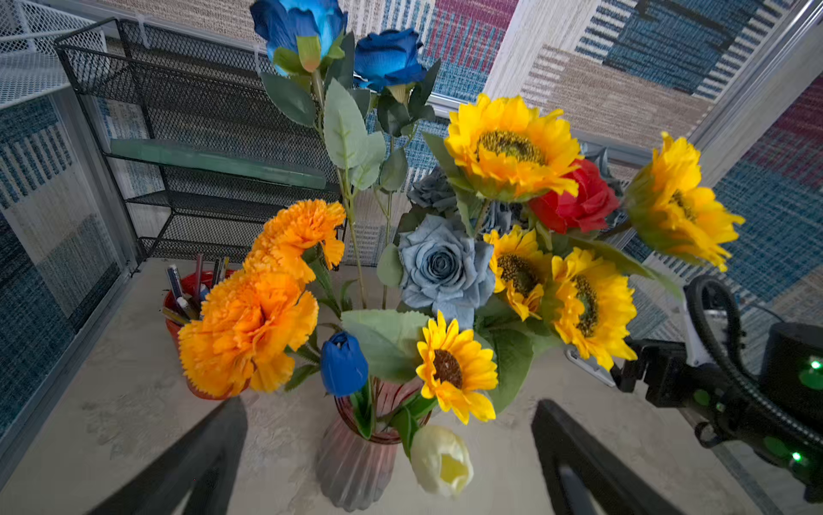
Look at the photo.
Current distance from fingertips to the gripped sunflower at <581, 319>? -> It's 8.0 inches.
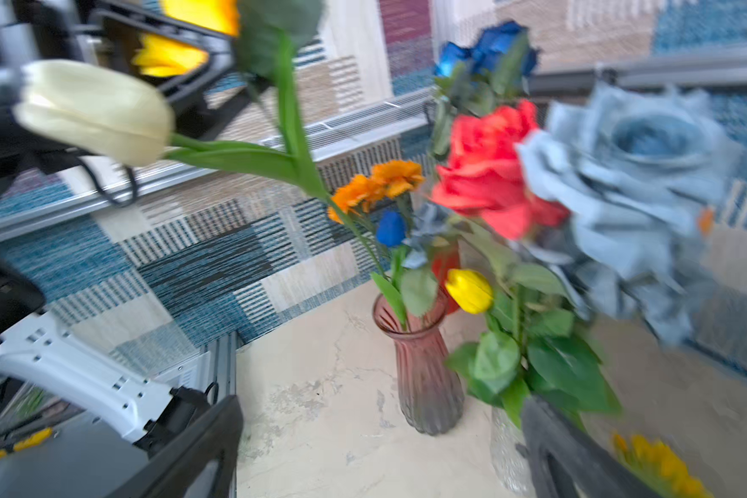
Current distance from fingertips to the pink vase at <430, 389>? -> It's 13.3 inches.
